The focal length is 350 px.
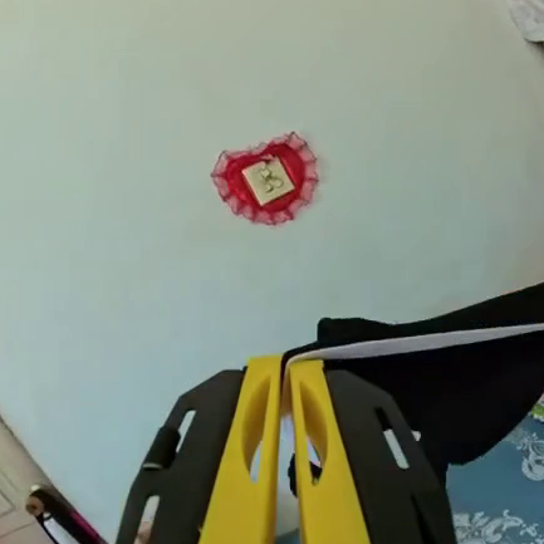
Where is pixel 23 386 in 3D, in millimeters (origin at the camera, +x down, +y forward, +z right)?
(277, 834, -718)

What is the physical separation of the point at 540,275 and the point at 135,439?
1.55m

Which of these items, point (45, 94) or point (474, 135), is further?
point (474, 135)

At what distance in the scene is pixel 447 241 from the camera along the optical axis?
1064 millimetres

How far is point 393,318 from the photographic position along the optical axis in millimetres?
1036

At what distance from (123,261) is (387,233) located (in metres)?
0.73

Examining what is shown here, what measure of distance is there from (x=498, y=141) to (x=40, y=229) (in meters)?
1.45

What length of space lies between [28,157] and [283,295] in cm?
79.0

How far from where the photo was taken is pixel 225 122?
916mm

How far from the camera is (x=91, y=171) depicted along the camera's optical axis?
0.85 metres

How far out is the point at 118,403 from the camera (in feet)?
2.90

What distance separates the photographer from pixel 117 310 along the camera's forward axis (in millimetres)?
880

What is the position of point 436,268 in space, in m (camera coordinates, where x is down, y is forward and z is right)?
(-0.031, 1.058, 0.514)

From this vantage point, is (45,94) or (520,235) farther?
(520,235)

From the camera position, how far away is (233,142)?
0.92 metres

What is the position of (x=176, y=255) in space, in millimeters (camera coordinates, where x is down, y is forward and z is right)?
(-48, 907, -243)

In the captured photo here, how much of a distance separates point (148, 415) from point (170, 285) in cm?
36.5

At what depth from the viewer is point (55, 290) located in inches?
33.33

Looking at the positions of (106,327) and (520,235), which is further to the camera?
(520,235)

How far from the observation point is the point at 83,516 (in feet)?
2.85

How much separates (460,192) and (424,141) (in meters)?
0.20
